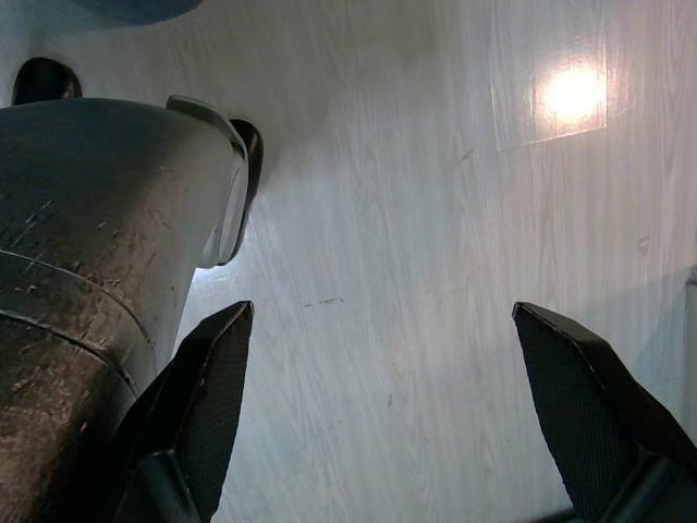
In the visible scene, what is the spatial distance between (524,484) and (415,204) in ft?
1.956

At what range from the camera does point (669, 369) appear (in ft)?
2.575

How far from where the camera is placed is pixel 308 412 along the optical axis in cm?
70.2

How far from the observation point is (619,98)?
1.954 ft

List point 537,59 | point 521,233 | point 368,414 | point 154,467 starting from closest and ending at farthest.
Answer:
point 154,467 < point 537,59 < point 521,233 < point 368,414

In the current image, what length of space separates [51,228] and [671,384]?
0.986 metres

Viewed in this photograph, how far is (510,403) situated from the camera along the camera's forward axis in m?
0.756

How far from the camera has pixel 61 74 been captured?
49.1 cm

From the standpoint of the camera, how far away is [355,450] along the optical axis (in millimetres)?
742

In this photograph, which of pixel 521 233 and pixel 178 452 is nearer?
pixel 178 452

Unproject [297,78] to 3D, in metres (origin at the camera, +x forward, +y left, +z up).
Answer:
(0.530, 0.061, 0.213)

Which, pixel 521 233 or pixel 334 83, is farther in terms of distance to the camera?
pixel 521 233

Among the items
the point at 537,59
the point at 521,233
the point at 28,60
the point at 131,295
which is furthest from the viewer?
the point at 521,233

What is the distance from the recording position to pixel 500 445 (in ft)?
2.576

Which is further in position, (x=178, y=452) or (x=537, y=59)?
(x=537, y=59)

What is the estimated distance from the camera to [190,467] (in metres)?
0.069

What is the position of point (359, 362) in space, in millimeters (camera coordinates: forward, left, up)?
(682, -18, -164)

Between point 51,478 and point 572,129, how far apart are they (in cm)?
67.2

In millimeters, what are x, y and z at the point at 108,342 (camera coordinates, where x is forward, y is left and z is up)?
(86, 47, -17)

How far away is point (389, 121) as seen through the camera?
559 millimetres

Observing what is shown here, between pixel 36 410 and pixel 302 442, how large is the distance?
2.326 feet

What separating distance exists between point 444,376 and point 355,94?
456mm

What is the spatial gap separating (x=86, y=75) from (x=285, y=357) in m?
0.443
